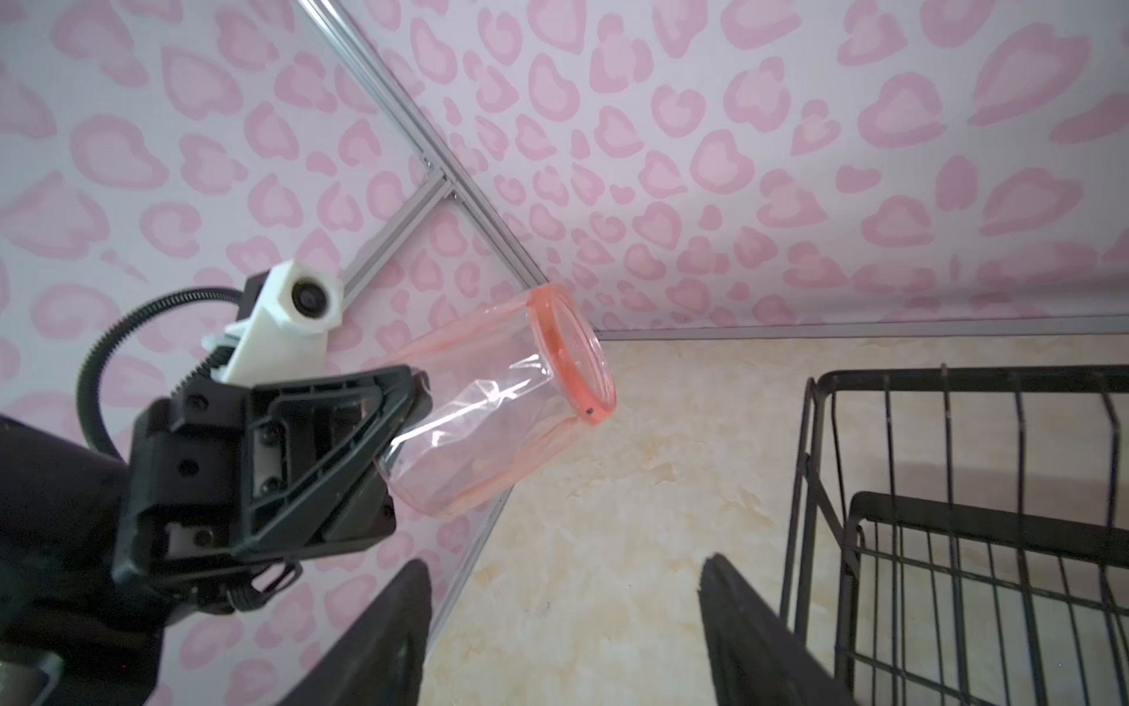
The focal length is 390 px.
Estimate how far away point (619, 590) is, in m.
0.483
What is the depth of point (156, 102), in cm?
43.7
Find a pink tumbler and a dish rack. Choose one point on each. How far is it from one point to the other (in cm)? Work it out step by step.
Pink tumbler: at (515, 366), depth ≈ 14.7 cm
Dish rack: at (978, 584), depth ≈ 31.6 cm
Gap in the image plane ≈ 39.1 cm
Depth gap = 31.6 − 14.7 = 16.9 cm
Distance = √(gap in the image plane² + depth gap²) = √(39.1² + 16.9²) = 42.6 cm
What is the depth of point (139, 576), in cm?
13.5
